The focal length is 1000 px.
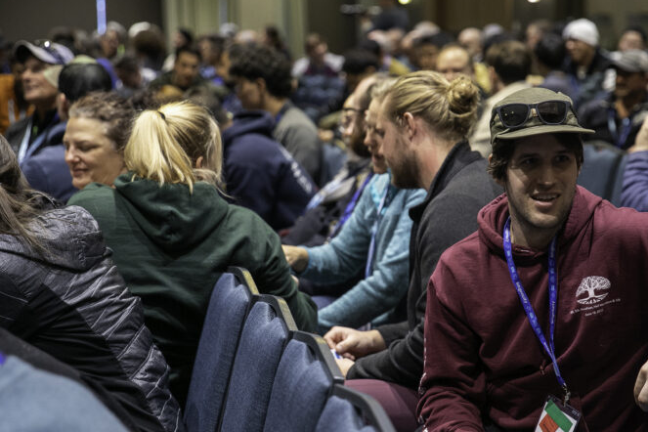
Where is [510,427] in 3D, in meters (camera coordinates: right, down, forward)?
(0.43, 0.49, 2.32)

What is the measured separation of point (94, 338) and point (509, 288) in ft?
3.22

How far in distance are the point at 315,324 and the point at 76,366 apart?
3.31 ft

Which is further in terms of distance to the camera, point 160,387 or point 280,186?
point 280,186

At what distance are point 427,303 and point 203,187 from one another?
76 cm

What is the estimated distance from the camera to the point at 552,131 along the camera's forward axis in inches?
90.1

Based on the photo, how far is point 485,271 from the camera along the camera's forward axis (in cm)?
234

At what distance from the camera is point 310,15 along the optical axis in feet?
57.0

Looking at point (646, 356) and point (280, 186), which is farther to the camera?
point (280, 186)

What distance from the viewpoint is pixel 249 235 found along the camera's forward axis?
9.39ft

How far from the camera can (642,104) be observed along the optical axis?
5206mm

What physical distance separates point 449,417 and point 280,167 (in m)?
2.64

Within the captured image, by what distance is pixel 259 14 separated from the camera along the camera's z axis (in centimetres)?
1664

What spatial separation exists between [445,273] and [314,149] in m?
3.37

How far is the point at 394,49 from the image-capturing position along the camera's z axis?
488 inches

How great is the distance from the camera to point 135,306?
248 cm

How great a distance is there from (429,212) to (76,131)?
143 cm

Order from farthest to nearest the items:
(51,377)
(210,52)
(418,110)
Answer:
(210,52), (418,110), (51,377)

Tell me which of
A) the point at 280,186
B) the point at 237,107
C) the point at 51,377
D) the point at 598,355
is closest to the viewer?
the point at 51,377

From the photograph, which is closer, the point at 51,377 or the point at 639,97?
the point at 51,377

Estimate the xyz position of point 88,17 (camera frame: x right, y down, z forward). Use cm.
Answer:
(-416, -351, 1765)

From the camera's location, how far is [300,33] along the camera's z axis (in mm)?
16675

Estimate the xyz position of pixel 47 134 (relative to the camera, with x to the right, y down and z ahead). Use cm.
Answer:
(-131, -39, 476)
